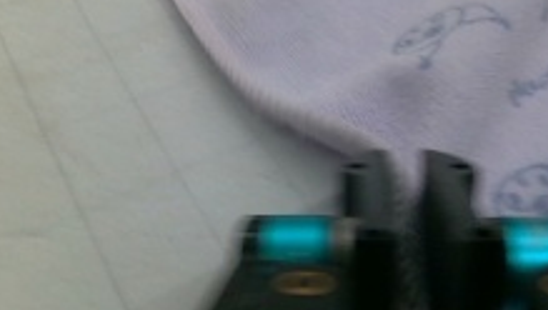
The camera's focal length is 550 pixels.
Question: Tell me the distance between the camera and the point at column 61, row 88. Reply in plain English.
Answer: It's roughly 136 mm from the lens.

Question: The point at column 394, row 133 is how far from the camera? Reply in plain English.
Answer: About 110 mm from the camera.

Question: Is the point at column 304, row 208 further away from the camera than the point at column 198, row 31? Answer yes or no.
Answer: No

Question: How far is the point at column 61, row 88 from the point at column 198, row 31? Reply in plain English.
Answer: Looks like 35 mm.

